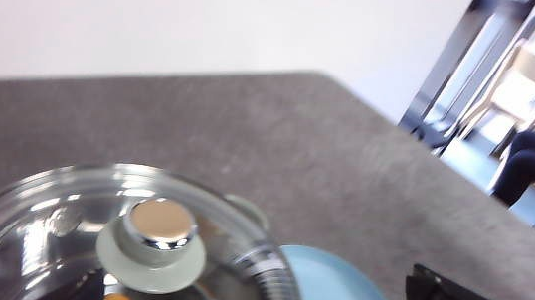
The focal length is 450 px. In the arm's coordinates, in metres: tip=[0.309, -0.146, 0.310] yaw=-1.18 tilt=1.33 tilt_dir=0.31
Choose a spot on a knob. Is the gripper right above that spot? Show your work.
Knob: at (154, 239)
Where the gripper would land: below the picture
Gap right in the picture ≈ -0.034 m
Gap up in the picture ≈ 0.117 m
Picture right, in the arm's axes = (cos(yaw), sin(yaw)) = (cos(-1.18), sin(-1.18)) = (0.381, -0.925)
Picture up, in the arm's axes = (-sin(yaw), cos(yaw)) = (0.925, 0.381)
Move = gap right × picture right + gap up × picture up = -0.034 × (0.381, -0.925) + 0.117 × (0.925, 0.381) = (0.095, 0.076) m
New position = tip + move = (0.309, -0.146) + (0.095, 0.076) = (0.404, -0.070) m
Distance to move = √(0.095² + 0.076²) = 0.122 m
Lined up (within 0.02 m)? 0.122 ≥ 0.02, so no
